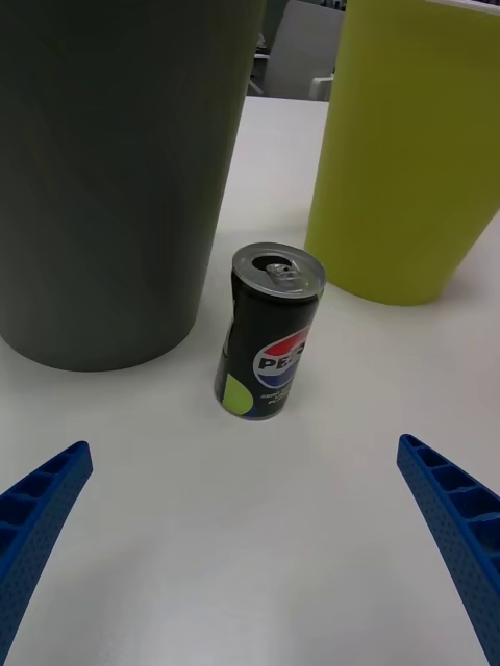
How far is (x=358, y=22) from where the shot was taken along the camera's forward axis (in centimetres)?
29.1

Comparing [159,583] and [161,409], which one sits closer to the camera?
[159,583]

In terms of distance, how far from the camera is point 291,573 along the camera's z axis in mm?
203

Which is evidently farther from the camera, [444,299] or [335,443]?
[444,299]

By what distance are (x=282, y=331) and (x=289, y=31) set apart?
339.6 cm

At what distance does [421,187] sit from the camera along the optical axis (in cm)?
31.9

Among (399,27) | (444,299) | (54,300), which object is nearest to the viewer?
(54,300)

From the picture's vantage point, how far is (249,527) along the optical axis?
0.218 meters

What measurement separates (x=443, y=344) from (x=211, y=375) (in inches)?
8.37

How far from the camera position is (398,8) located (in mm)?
260

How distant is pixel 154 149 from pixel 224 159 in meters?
0.059

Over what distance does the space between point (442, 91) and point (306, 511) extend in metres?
0.284

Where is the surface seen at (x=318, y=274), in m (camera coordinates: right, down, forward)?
(0.039, -0.034, 0.227)

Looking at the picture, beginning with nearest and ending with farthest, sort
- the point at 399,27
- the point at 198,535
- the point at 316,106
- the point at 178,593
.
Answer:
the point at 178,593
the point at 198,535
the point at 399,27
the point at 316,106

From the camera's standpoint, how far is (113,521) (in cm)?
21.0

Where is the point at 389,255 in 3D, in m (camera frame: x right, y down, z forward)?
(0.126, -0.072, 0.366)

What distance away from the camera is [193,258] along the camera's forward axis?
0.262 metres

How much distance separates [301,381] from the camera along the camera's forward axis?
12.00 inches

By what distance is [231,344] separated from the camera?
0.239 metres

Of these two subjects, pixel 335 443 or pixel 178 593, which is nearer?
pixel 178 593

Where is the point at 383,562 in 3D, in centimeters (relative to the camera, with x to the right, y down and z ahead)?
(7.1, 12.0, 21.4)

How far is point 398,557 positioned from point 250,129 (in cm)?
77.2

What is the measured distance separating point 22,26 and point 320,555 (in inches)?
10.26
